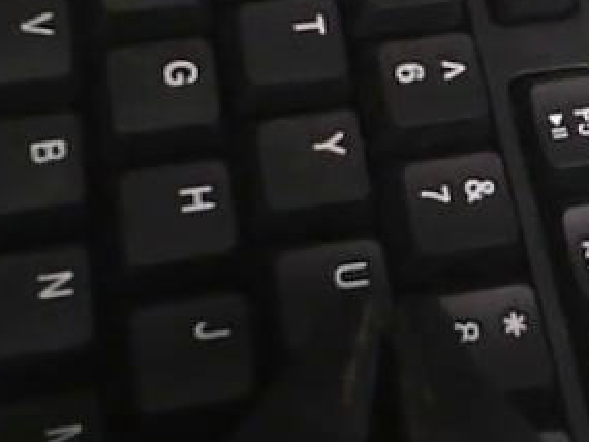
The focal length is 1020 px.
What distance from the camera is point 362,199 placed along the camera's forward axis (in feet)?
0.45

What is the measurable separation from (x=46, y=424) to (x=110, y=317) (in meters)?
0.01

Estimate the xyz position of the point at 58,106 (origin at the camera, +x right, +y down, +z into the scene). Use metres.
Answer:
(-0.032, -0.016, 0.142)

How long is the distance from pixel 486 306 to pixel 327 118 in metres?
0.03

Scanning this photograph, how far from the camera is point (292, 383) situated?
9.5cm

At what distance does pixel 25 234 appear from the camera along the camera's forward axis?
0.446ft

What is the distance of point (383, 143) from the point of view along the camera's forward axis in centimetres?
14.1

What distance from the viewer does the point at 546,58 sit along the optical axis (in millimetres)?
147

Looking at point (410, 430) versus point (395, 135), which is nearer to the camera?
point (410, 430)

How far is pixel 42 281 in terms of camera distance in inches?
5.23

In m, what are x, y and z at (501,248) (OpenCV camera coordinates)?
(0.028, 0.004, 0.136)

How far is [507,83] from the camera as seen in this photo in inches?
5.74

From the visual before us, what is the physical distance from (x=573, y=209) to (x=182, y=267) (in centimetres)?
5.3

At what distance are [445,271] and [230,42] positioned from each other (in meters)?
0.04

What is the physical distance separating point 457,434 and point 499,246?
0.05 metres

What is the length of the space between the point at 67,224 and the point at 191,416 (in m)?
0.03

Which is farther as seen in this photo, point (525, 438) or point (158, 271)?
point (158, 271)

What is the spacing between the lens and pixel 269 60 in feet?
0.47

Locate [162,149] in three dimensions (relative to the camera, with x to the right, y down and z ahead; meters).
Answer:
(-0.018, -0.010, 0.141)

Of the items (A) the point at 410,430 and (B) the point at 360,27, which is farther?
(B) the point at 360,27

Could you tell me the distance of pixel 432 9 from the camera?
0.480 feet
